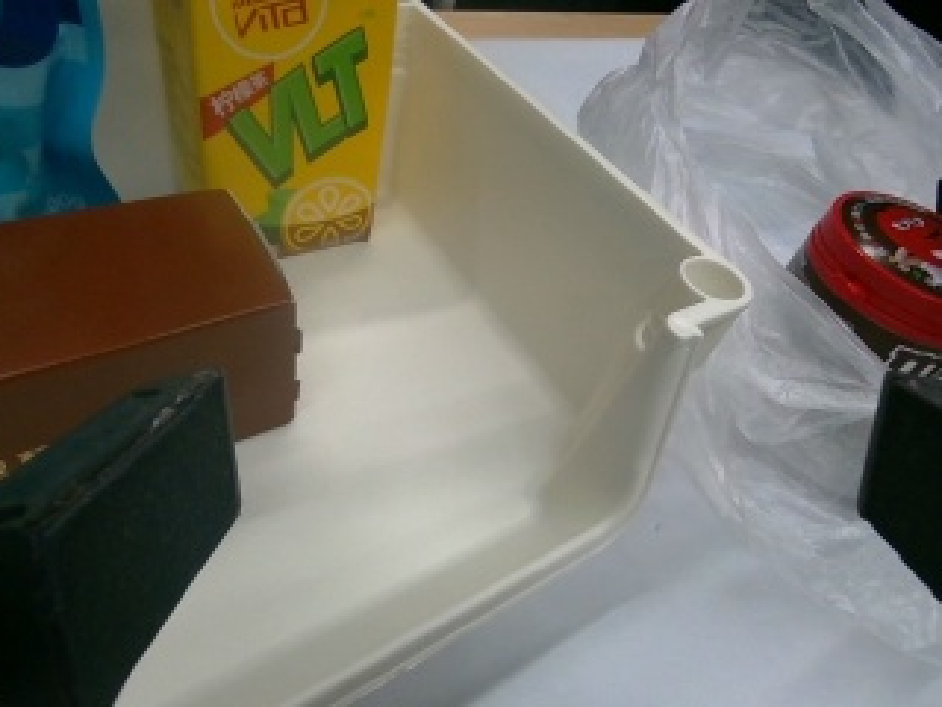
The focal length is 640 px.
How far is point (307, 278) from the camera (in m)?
0.240
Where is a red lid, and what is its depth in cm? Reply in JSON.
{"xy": [899, 260], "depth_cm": 19.9}
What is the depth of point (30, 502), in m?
0.057
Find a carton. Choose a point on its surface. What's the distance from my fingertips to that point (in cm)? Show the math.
Where the fingertips would meet: at (541, 396), depth ≈ 11.4 cm
Carton: at (275, 66), depth ≈ 19.1 cm
Ahead = object depth - fingertip depth = 19.1 - 11.4 = 7.7 cm
Right of the fingertips ≈ -7.3 cm
Down from the fingertips ≈ -9.4 cm
Total distance = √(ahead² + right² + down²) = √(7.7² + (-7.3)² + (-9.4)²) = 14.2 cm
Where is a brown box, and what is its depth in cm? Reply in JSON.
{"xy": [33, 316], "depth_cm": 13.6}
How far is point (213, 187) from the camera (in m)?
0.206
